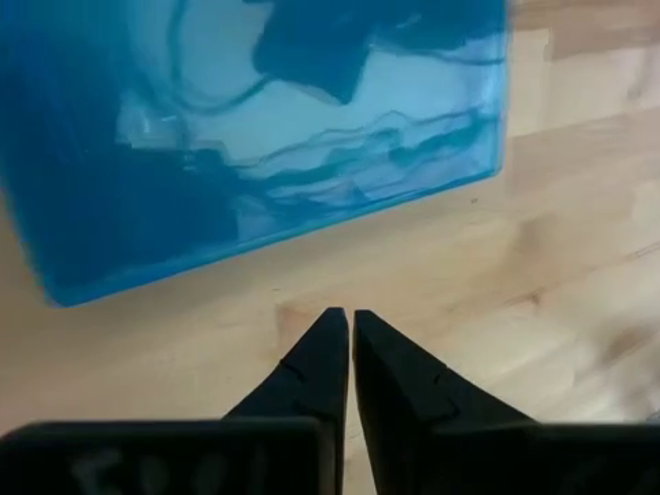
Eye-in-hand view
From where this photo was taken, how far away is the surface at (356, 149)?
15.6cm

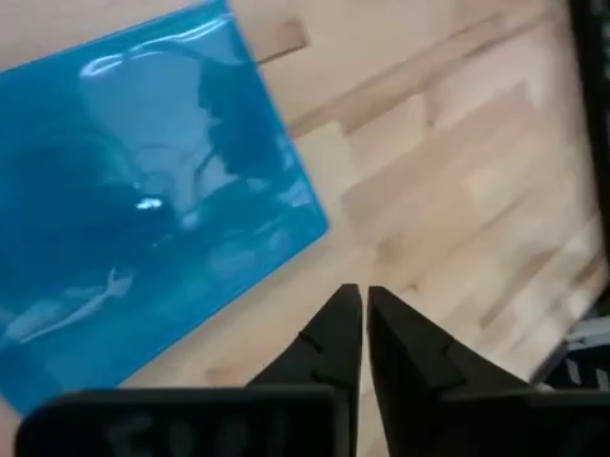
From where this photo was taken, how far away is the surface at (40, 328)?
18.2cm

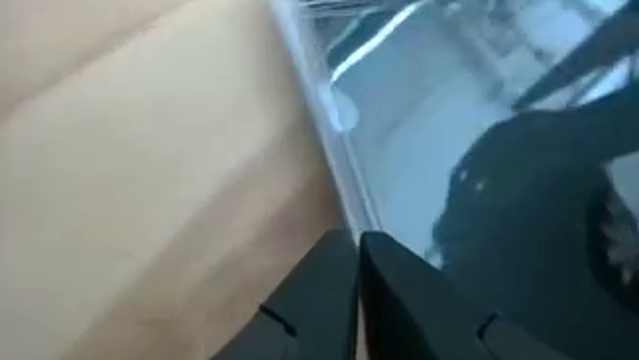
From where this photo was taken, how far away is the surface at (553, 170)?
13.4cm

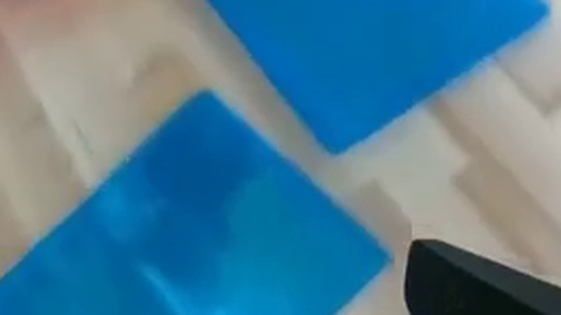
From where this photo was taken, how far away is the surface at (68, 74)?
40.0cm

